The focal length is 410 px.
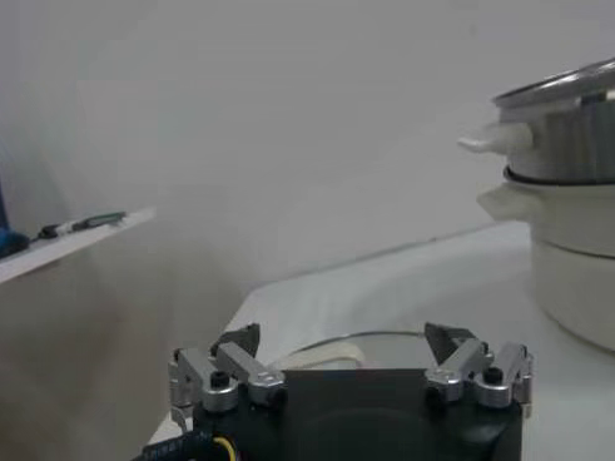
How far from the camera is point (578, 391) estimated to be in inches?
11.74

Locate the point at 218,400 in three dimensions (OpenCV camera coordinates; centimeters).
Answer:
(-3.4, 6.5, 15.7)

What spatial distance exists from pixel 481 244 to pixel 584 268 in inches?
12.85

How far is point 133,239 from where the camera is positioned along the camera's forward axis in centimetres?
82.3

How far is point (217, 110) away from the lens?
733 millimetres

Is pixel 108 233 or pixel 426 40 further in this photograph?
pixel 426 40

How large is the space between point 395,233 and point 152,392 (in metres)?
0.635

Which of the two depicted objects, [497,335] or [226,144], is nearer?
[497,335]

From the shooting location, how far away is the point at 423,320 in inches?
18.62

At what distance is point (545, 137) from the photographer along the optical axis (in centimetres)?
30.3

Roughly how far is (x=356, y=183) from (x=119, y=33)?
1.603 ft

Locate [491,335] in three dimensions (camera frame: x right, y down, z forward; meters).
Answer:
(0.184, 0.104, 0.401)

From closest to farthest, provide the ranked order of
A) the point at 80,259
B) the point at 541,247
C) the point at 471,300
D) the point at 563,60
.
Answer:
the point at 541,247 < the point at 471,300 < the point at 563,60 < the point at 80,259

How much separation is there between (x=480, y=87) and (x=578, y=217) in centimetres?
42.4

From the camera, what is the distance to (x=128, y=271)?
2.764 feet

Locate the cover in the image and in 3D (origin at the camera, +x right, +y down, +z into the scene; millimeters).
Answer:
[307, 345], at (0, 140, 501)

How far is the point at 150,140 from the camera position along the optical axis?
2.513ft

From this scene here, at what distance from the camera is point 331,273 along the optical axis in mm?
733
